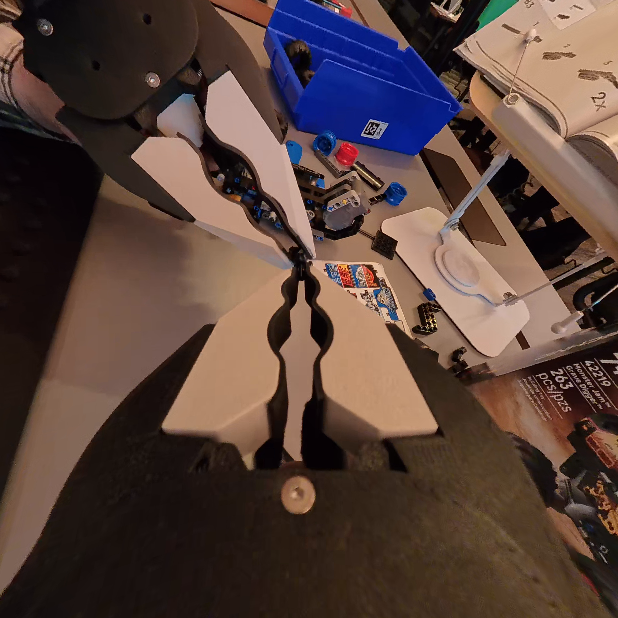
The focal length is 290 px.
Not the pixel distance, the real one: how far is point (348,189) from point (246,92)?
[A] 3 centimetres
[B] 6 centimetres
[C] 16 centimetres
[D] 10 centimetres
C
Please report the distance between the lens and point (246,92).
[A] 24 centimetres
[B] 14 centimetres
B
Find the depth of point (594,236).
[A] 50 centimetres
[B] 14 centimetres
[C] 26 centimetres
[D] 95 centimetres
C
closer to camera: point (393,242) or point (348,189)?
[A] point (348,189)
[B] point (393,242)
A
